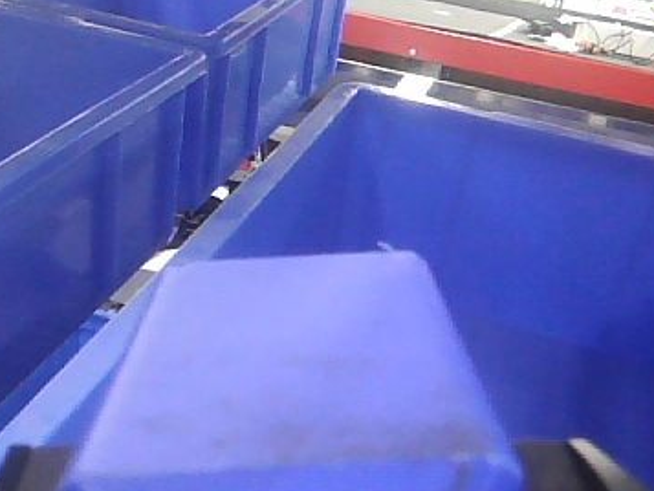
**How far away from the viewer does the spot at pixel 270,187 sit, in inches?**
~20.5 in

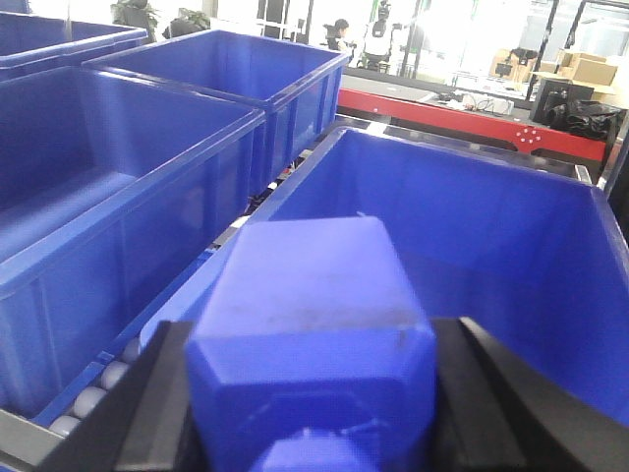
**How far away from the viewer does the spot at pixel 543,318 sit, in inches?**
~24.6 in

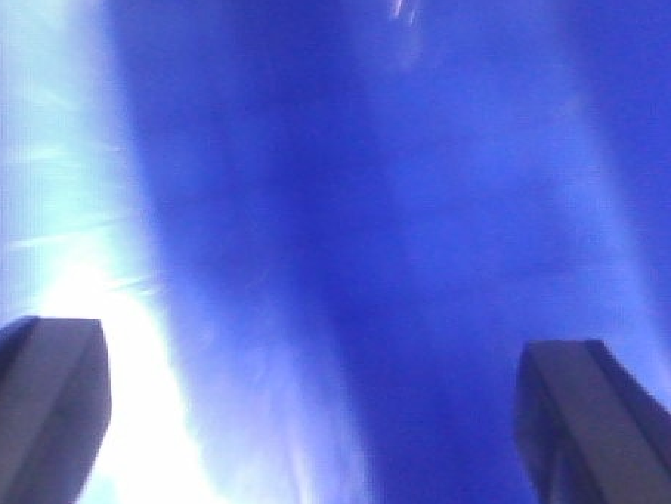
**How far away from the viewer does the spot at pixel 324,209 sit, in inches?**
~11.6 in

